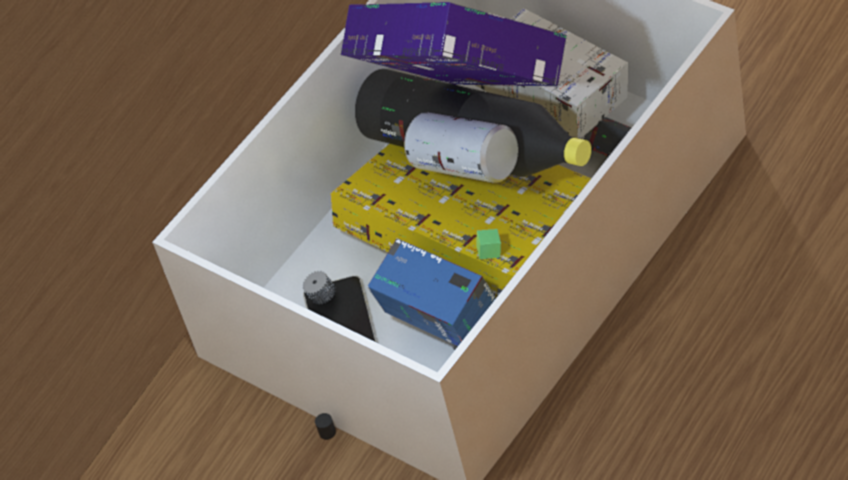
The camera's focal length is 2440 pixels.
> I want to know how far the gear at pixel (319, 287) is from the camera. Answer in a sentence.
From where the picture was taken, the gear at pixel (319, 287) is about 2.90 m away.
> What's the z-distance of the cap at pixel (325, 426) from the camera? Answer in a sentence.
The distance between the camera and the cap at pixel (325, 426) comes out to 2.79 m.
> How far into the scene is the box at pixel (430, 292), counting from the camera? Answer in a sentence.
From the viewpoint of this photo, the box at pixel (430, 292) is 2.78 m away.
> What's the camera depth reading for the bottle at pixel (416, 96)? Answer in a sentence.
The distance between the lens and the bottle at pixel (416, 96) is 2.90 m.
